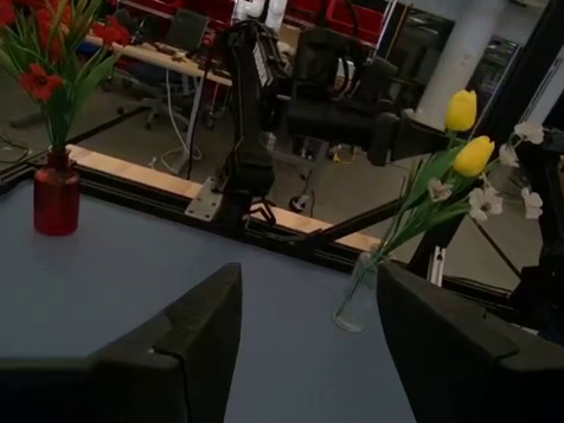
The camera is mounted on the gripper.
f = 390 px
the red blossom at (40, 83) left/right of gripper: left
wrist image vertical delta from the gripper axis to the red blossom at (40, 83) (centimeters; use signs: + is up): +5.1
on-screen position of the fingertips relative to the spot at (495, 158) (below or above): below
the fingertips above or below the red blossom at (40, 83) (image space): below
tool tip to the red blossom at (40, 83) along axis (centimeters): 29.5
